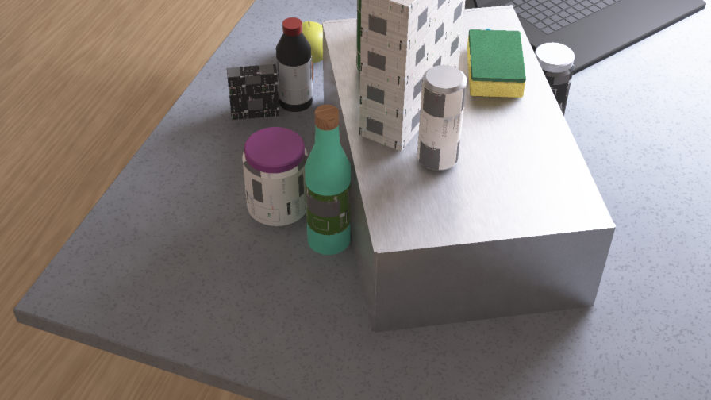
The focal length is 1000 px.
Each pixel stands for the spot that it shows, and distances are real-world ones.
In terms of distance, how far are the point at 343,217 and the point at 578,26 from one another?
660 mm

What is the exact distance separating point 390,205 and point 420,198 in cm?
4.0

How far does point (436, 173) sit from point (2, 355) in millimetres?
1153

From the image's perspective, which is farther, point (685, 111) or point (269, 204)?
point (685, 111)

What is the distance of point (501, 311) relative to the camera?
1295mm

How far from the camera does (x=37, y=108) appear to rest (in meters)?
2.560

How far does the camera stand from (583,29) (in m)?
1.739

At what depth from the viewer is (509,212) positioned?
4.028 feet

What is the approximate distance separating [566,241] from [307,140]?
1.606ft

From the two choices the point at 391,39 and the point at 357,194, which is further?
the point at 357,194

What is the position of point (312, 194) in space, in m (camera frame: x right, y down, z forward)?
(-0.057, -0.008, 1.307)

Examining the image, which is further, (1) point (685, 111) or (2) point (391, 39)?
(1) point (685, 111)

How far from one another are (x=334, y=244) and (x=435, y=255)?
0.210m

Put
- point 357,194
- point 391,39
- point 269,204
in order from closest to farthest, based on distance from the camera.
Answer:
point 391,39, point 357,194, point 269,204

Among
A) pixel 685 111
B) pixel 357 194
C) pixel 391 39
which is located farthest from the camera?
pixel 685 111

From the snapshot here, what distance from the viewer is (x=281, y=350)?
1265 mm

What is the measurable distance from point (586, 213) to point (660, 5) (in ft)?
2.378

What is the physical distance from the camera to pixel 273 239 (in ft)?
4.592

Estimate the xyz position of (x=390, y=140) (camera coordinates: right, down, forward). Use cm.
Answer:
(4.6, -7.7, 130.1)

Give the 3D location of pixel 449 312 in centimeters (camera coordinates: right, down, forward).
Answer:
(12.0, 14.4, 128.0)

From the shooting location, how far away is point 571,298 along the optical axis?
1298mm

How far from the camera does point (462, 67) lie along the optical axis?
1.432 meters

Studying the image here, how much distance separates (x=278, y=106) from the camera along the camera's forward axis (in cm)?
157.3
